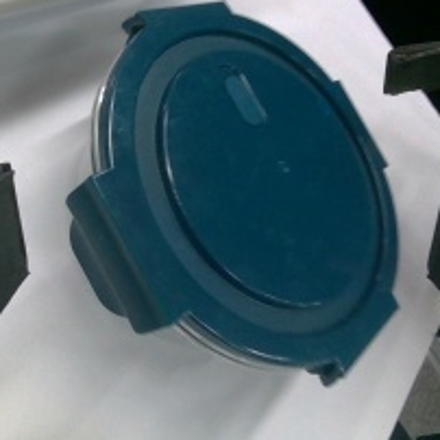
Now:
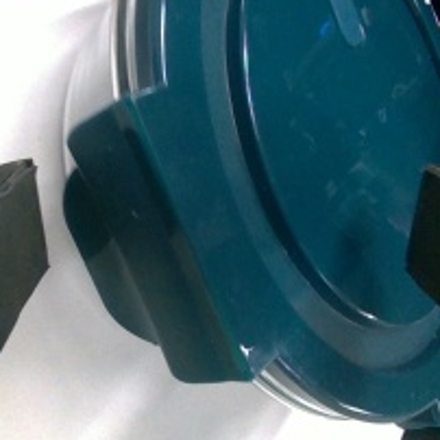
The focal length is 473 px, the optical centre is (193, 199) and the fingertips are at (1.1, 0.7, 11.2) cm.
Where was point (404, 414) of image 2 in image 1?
[305, 363]
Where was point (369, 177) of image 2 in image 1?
[270, 207]
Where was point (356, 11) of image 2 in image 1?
[258, 101]
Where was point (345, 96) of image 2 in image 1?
[248, 158]
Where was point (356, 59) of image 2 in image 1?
[258, 133]
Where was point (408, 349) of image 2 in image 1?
[315, 324]
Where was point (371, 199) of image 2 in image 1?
[271, 221]
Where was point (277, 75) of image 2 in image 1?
[191, 151]
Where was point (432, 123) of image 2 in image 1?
[332, 165]
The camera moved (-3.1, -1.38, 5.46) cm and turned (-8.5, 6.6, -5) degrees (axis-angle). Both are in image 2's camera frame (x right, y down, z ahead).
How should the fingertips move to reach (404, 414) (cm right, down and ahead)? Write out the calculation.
Match in image 1: (305, 363)
Lens distortion: small
With the camera's turn undone = (305, 363) rotated by (8.5, -6.6, 5) degrees = (235, 292)
Disparity in x = 235 - 404 = -169 px
Pixels from centre = 235 - 193 = 42 px
Depth = (focal length * move right - pixels from centre * move ahead) / disparity = (473 * (-3.1) - 42 * 5.46) / (-169) = (-1466.3 - 229.32) / (-169) = -1695.62 / (-169) = 10.0 cm
Right of the camera = (x - centre x) * depth / focal length = (404 - 193) * 10.0 / 473 = 4.5 cm
Down from the camera = (y - centre y) * depth / focal length = (414 - 199) * 10.0 / 473 = 4.5 cm
From the fingertips = (right, down, depth) - fingertips = (4.5, 4.5, 10.0) - (1.1, 0.7, 11.2) = (3.4, 3.8, -1.2) cm
Between the fingers? no
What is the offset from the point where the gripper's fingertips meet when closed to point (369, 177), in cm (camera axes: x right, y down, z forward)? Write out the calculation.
Match in image 1: (270, 207)
Lens distortion: small
With the camera's turn undone = (270, 207) rotated by (8.5, -6.6, 5) degrees = (217, 141)
Disparity in x = 217 - 369 = -152 px
Pixels from centre = 217 - 193 = 24 px
Depth = (focal length * move right - pixels from centre * move ahead) / disparity = (473 * (-3.1) - 24 * 5.46) / (-152) = (-1466.3 - 131.04) / (-152) = -1597.34 / (-152) = 10.5 cm
Right of the camera = (x - centre x) * depth / focal length = (369 - 193) * 10.5 / 473 = 3.9 cm
Down from the camera = (y - centre y) * depth / focal length = (177 - 199) * 10.5 / 473 = -0.5 cm
From the fingertips = (right, down, depth) - fingertips = (3.9, -0.5, 10.5) - (1.1, 0.7, 11.2) = (2.8, -1.2, -0.7) cm
Between the fingers? maybe
